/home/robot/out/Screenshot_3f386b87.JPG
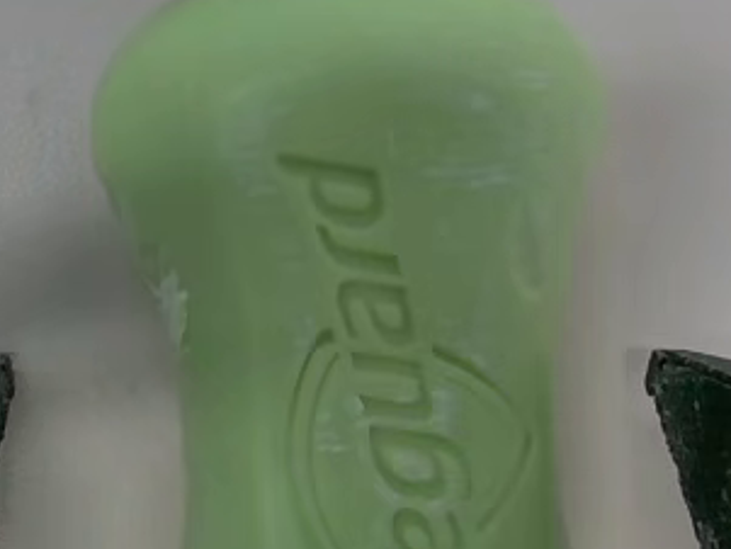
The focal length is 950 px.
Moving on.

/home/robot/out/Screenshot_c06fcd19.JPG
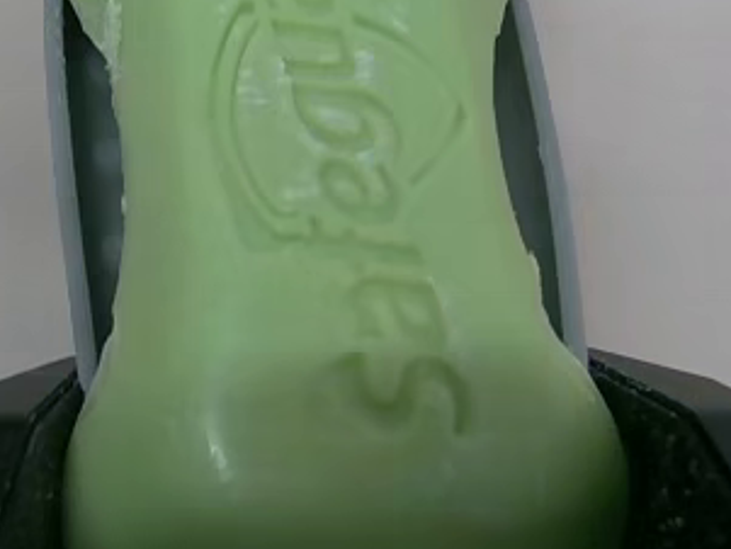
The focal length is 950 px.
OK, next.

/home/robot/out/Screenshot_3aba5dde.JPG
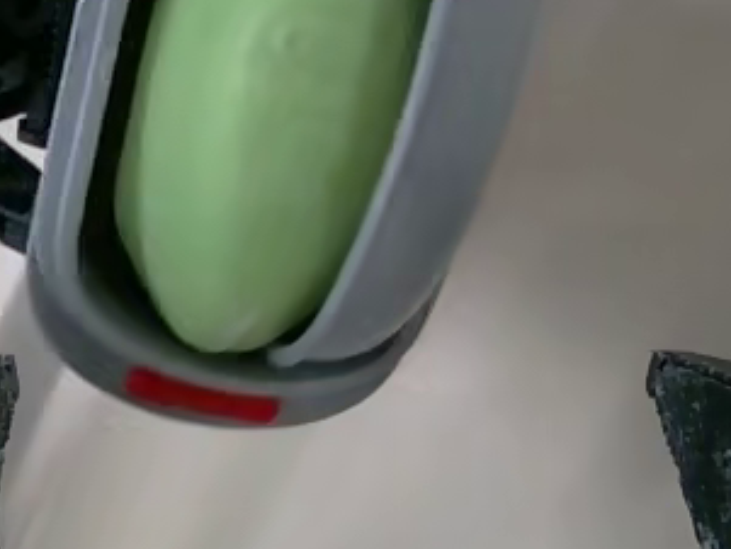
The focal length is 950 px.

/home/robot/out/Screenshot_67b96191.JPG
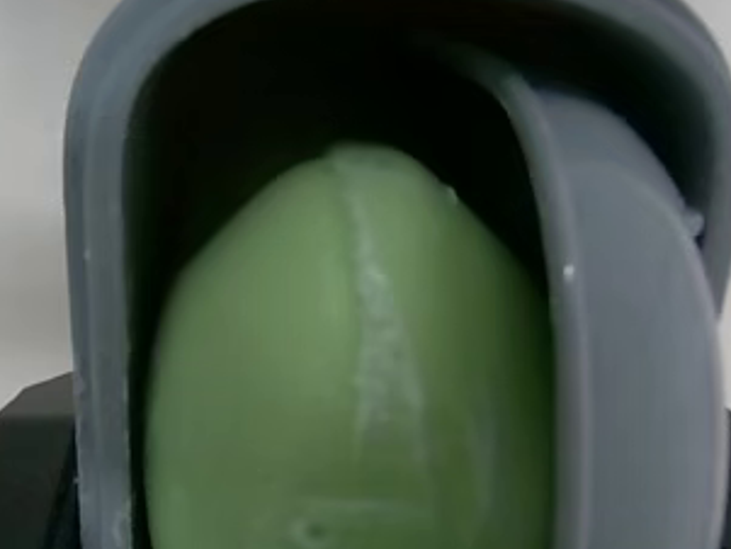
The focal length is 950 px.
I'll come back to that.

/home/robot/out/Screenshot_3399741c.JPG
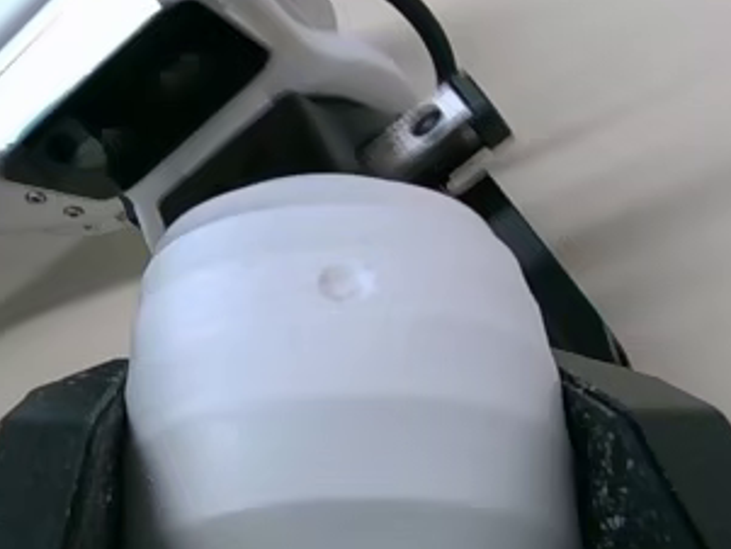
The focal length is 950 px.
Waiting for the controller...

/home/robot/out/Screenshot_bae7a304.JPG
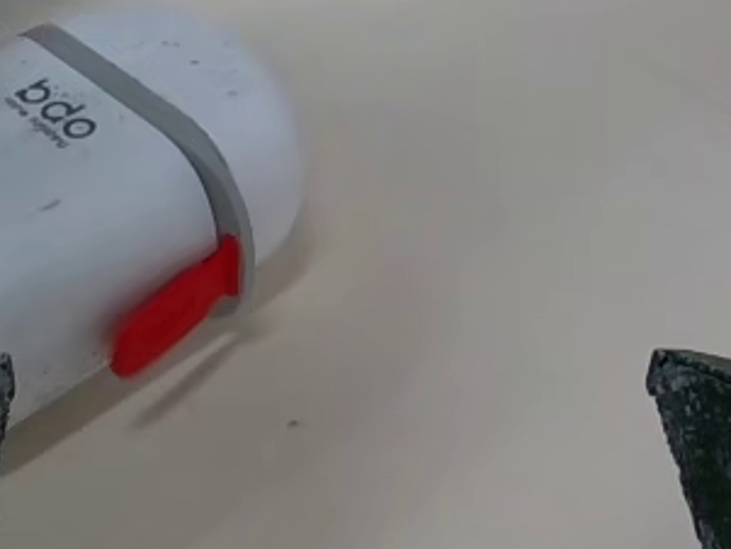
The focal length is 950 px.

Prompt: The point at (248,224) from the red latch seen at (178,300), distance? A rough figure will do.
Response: 0.02 metres

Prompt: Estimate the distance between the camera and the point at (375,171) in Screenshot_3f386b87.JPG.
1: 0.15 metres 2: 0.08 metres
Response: 2

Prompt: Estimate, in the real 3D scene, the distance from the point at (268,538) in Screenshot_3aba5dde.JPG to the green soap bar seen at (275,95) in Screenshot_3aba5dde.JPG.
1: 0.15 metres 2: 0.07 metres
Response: 1

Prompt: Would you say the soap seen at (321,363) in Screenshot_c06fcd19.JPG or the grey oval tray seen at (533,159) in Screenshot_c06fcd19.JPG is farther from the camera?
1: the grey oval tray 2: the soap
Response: 1

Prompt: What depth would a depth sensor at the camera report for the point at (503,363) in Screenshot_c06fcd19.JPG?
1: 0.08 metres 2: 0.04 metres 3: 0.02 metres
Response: 1

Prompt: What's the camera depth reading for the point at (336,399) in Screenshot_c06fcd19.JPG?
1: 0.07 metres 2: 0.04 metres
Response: 1

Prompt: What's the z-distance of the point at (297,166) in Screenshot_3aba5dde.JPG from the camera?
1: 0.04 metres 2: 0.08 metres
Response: 2

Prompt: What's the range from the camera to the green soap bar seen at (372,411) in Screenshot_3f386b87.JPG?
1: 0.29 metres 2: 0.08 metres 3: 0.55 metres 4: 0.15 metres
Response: 2

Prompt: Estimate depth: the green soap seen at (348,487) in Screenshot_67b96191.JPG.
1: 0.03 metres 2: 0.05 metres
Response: 2

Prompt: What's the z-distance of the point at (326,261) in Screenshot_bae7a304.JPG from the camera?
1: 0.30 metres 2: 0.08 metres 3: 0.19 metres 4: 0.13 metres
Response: 3

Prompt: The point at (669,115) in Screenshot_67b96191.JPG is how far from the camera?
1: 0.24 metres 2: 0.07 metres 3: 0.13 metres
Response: 2

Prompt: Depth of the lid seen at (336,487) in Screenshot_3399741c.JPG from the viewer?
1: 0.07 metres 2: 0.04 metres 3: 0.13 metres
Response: 1

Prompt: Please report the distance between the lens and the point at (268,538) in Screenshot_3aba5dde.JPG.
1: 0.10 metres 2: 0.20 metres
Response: 2

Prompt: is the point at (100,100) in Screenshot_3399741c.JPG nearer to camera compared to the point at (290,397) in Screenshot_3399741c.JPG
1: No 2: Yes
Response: 1

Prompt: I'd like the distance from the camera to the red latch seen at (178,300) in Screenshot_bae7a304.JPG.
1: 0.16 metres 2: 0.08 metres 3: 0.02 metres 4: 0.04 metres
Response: 1

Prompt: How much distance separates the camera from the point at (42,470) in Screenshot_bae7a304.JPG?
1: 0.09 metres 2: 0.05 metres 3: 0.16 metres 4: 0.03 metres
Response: 3

